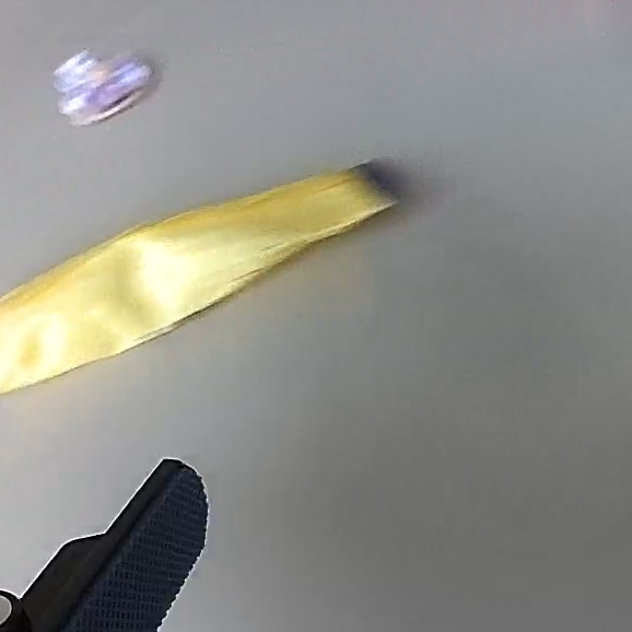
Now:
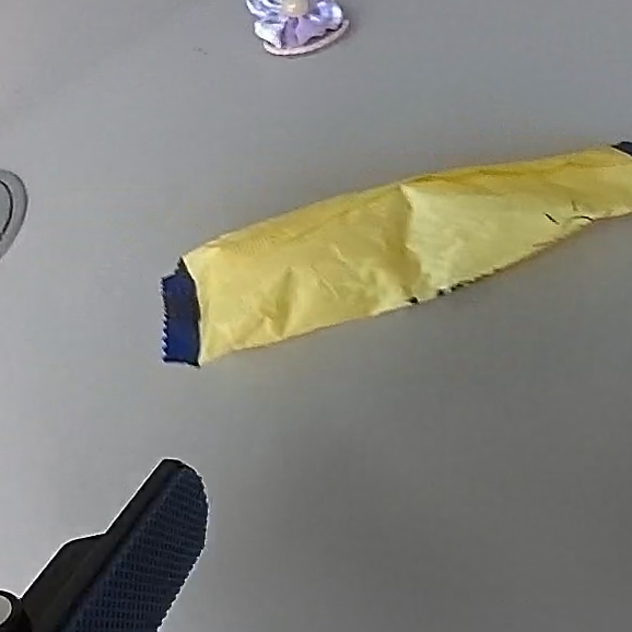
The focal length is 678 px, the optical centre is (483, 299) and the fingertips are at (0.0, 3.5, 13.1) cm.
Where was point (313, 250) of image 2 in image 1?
[60, 301]
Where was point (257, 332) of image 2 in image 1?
[13, 378]
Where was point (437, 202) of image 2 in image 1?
[163, 245]
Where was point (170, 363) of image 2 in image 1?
out of view
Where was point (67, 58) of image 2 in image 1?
out of view
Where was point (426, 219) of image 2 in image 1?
[154, 262]
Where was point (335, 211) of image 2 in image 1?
[79, 263]
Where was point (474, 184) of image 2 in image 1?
[197, 224]
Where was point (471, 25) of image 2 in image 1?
[260, 65]
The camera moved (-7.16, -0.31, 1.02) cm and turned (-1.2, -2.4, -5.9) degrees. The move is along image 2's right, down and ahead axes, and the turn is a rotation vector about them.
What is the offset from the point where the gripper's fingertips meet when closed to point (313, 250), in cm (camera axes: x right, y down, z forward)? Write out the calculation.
Same point in image 1: (60, 301)
Lens distortion: too large to triangulate
Depth by eye: about 16.6 cm
Right of the camera = (x - centre x) * depth / focal length = (313 - 483) * 16.6 / 678 = -4.2 cm
Down from the camera = (y - centre y) * depth / focal length = (250 - 299) * 16.6 / 678 = -1.2 cm
Offset = (right, down, depth) - fingertips = (-4.2, -1.2, 16.6) - (0.0, 3.5, 13.1) = (-4.2, -4.7, 3.5) cm
Is that point where the fingertips would close? no
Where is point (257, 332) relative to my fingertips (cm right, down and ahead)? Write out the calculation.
Same point in image 1: (13, 378)
Lens distortion: too large to triangulate
Depth by eye: about 15.8 cm
Right of the camera: about -5.5 cm
Down from the camera: about 0.8 cm
Offset = (right, down, depth) - fingertips = (-5.5, 0.8, 15.8) - (0.0, 3.5, 13.1) = (-5.5, -2.7, 2.7) cm
Is that point where the fingertips would close? no
